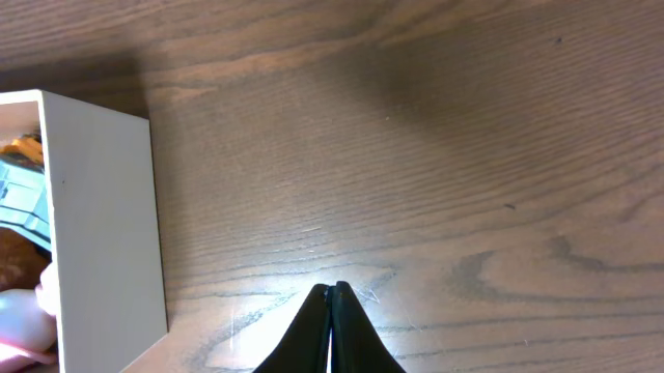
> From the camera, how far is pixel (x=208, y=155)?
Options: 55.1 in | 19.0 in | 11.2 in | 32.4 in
11.2 in
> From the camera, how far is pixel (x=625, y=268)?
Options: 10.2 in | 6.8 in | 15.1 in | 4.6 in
10.2 in
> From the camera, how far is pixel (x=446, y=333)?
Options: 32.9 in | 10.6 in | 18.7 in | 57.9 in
10.6 in
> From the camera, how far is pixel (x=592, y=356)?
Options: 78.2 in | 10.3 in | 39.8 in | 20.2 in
10.3 in
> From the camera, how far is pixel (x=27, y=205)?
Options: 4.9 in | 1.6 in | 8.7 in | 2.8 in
8.7 in
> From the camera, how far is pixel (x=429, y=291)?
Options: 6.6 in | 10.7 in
10.7 in
